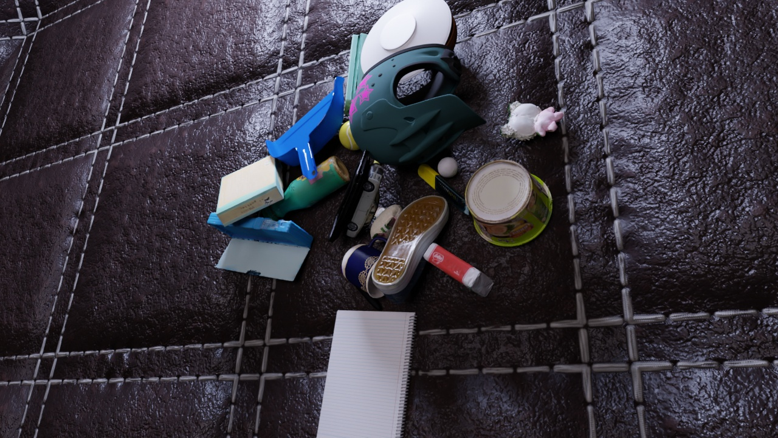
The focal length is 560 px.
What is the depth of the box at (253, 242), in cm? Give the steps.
Edge pixels: (207, 223), (312, 238)
Actual span across the view ≈ 23.5 cm
Span in pixels = √((312 - 207)² + (238 - 223)²) = 106 px
Depth = focal length · actual span / span in pixels = 560 · 23.5 / 106 = 124.2 cm
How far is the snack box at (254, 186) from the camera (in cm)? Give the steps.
Edge pixels: (215, 212), (282, 181)
Actual span across the view ≈ 16.6 cm
Span in pixels = √((282 - 215)² + (212 - 181)²) = 74 px
Depth = focal length · actual span / span in pixels = 560 · 16.6 / 74 = 125.6 cm
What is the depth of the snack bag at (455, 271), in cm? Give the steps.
Edge pixels: (427, 248), (490, 290)
Actual span across the view ≈ 13.4 cm
Span in pixels = √((490 - 427)² + (290 - 248)²) = 76 px
Depth = focal length · actual span / span in pixels = 560 · 13.4 / 76 = 98.7 cm
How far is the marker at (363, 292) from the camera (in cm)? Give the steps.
Edge pixels: (363, 270), (378, 310)
Actual span across the view ≈ 8.5 cm
Span in pixels = √((378 - 363)² + (310 - 270)²) = 43 px
Depth = focal length · actual span / span in pixels = 560 · 8.5 / 43 = 110.7 cm
